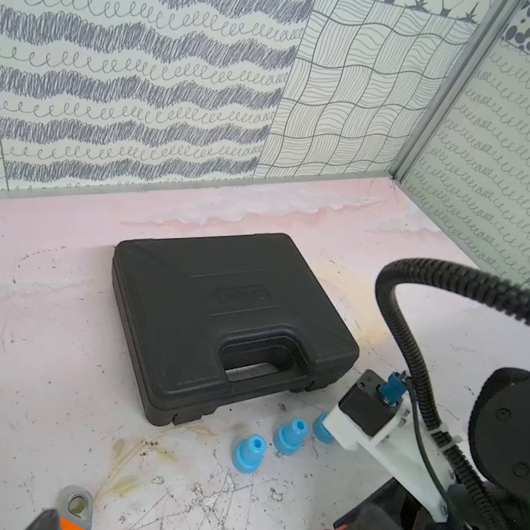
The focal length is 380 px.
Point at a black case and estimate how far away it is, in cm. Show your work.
Pixel: (223, 302)
Opposite edges: (215, 237), (255, 396)
Span in pixels = √((255 − 215)² + (396 − 237)²) = 164 px
Actual span ≈ 18.0 cm
Distance = focal length × actual span / span in pixels = 380 × 18.0 / 164 = 41.7 cm
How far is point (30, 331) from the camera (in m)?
0.395
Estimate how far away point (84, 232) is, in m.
0.500
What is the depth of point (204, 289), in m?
0.400
